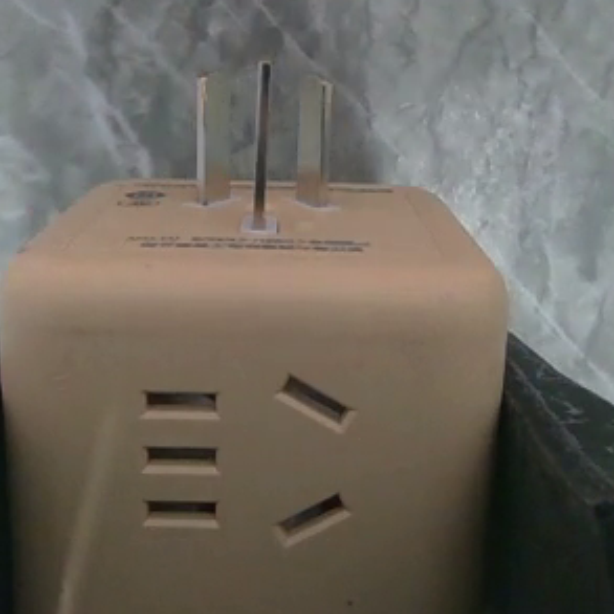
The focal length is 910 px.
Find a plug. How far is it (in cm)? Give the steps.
Pixel: (254, 434)
Edge pixels: (3, 390), (501, 390)
Size in the image = 501 - 3 = 498 px
Actual size ≈ 5.6 cm
Depth = focal length * actual size / size in the image = 910 * 5.6 / 498 = 10.2 cm
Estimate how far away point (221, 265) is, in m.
0.101
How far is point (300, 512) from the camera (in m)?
0.104
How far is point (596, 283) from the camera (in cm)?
18.8
